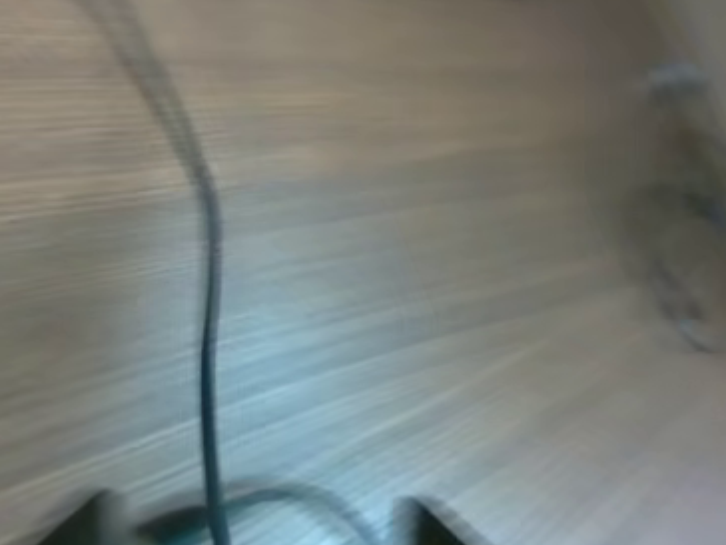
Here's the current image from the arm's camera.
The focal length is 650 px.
depth reading for the point at (x=118, y=228): 228 mm
the point at (x=194, y=518) to the point at (x=679, y=522) straight line: 384 mm
which nearer the point at (x=679, y=522) vs the point at (x=194, y=518): The point at (x=194, y=518)
the point at (x=395, y=450) z distance from camera: 300 mm
the point at (x=64, y=170) range from camera: 218 mm
depth reading for the point at (x=62, y=386): 200 mm
3D distance between the point at (x=64, y=170) and the point at (x=62, y=386): 76 mm
